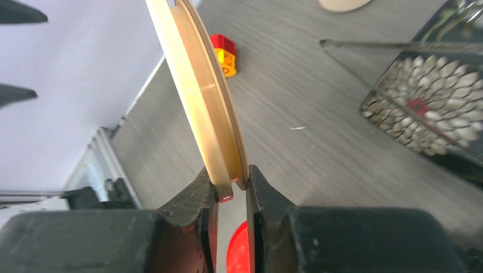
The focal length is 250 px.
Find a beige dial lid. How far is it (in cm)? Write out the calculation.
Pixel: (195, 67)
Edge pixels: (181, 102), (227, 85)
Size in pixels = √((227 - 181)² + (102 - 85)²) = 49 px
Actual size ≈ 2.0 cm
Depth = focal length × actual size / size in pixels = 250 × 2.0 / 49 = 10.2 cm
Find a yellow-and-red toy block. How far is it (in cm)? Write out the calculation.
Pixel: (225, 46)
Edge pixels: (220, 34), (234, 74)
Size in pixels = √((234 - 220)² + (74 - 34)²) = 42 px
Actual size ≈ 8.2 cm
Depth = focal length × actual size / size in pixels = 250 × 8.2 / 42 = 48.8 cm
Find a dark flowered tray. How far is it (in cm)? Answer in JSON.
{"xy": [432, 82], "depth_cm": 31.9}
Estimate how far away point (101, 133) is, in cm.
75.9
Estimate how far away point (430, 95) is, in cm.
31.8
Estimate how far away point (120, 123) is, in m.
0.74
